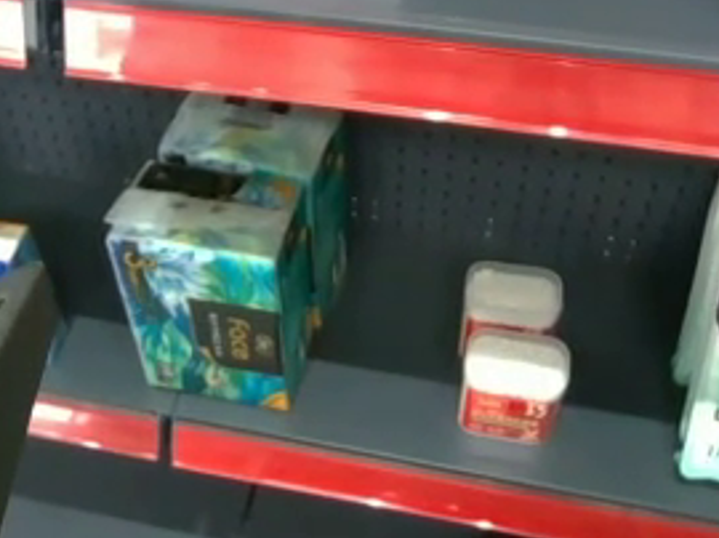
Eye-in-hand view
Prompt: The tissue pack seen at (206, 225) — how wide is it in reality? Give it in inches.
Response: approx. 5.9 in

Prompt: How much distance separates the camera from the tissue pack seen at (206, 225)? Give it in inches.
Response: approx. 24.5 in

